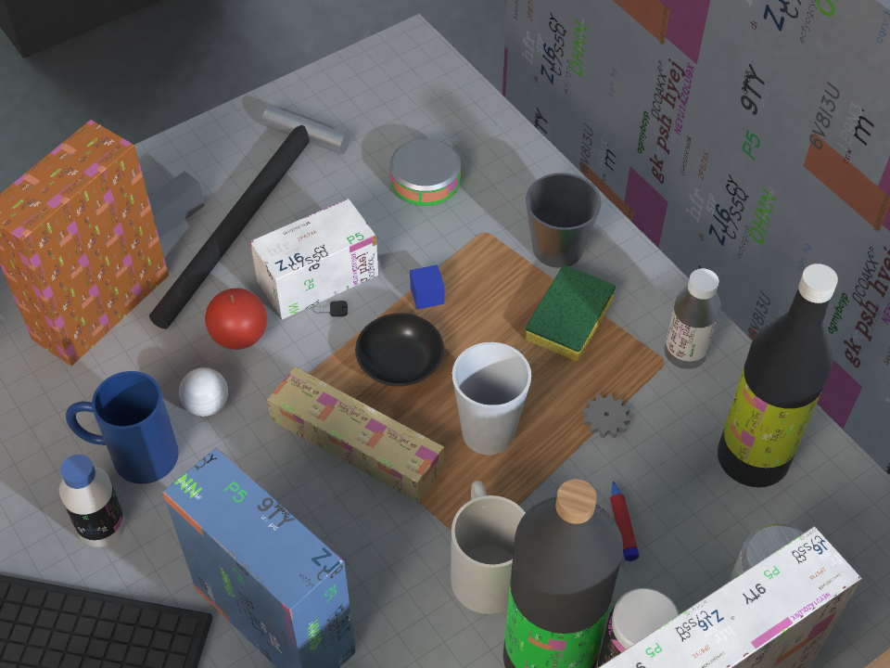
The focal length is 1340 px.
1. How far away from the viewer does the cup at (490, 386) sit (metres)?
1.40 m
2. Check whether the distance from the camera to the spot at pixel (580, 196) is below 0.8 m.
No
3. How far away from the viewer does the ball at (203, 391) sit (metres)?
1.39 m
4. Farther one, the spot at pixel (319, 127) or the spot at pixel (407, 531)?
The spot at pixel (319, 127)
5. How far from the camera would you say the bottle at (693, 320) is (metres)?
1.40 m
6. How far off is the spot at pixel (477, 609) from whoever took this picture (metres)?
1.29 m
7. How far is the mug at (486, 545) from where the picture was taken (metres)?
1.33 m
